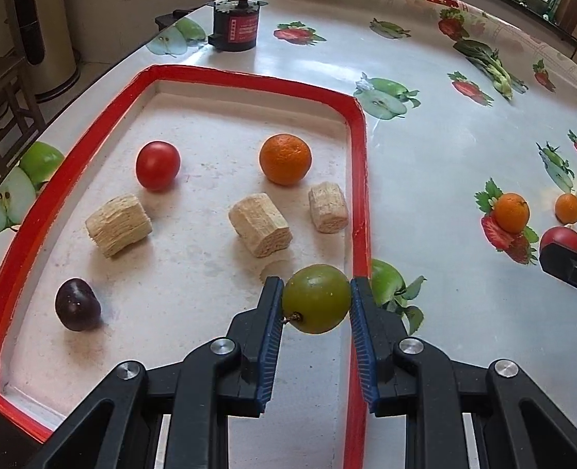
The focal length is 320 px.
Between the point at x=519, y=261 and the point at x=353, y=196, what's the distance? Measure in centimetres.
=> 16.3
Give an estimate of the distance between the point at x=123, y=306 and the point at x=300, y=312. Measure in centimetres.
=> 11.4
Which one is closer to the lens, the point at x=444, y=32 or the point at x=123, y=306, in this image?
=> point at x=123, y=306
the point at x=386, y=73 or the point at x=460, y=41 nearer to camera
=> point at x=386, y=73
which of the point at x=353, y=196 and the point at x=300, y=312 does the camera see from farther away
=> point at x=353, y=196
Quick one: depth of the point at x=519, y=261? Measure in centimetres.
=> 22.3
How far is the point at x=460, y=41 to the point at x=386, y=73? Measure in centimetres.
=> 28.9
